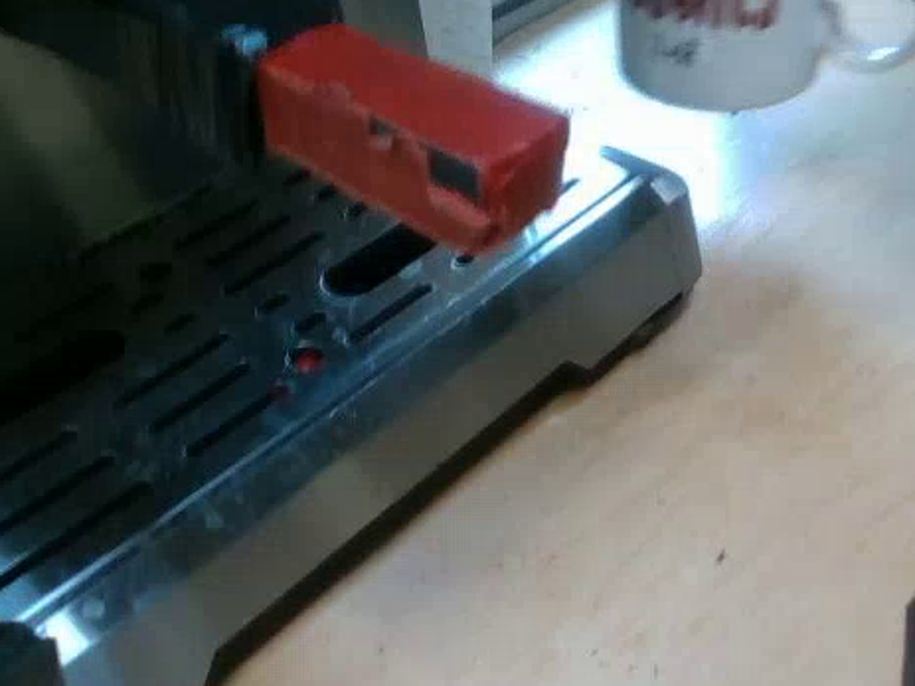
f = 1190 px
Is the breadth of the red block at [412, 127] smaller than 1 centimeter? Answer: No.
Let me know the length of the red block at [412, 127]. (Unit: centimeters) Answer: 5.0
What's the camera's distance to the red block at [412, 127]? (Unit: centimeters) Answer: 16.7
